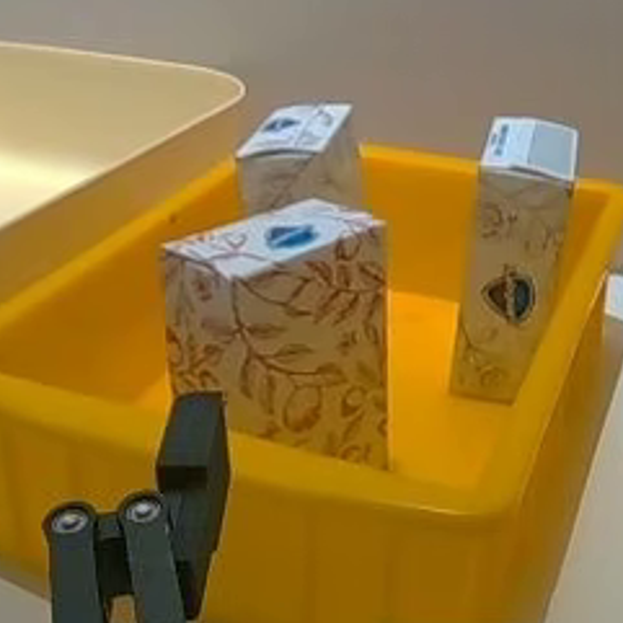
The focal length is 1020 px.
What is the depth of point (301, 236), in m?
0.30
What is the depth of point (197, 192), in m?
0.43
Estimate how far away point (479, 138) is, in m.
0.54
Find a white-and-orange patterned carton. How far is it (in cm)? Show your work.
Pixel: (277, 308)
Edge pixels: (169, 333), (386, 333)
Size in the image = 386 - 169 = 217 px
Actual size ≈ 6.8 cm
Distance from the camera = focal length × actual size / size in the image = 1020 × 6.8 / 217 = 32.0 cm
